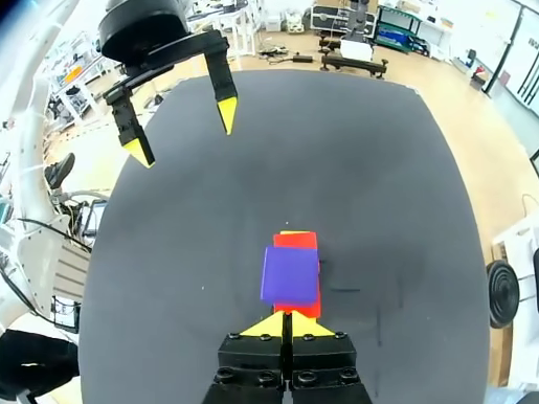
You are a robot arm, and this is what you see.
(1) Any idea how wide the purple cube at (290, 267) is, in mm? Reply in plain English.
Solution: Edge to edge, the purple cube at (290, 267) spans 34 millimetres.
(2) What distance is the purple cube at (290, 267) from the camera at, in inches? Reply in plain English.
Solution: From the lens, the purple cube at (290, 267) is about 5.5 inches away.
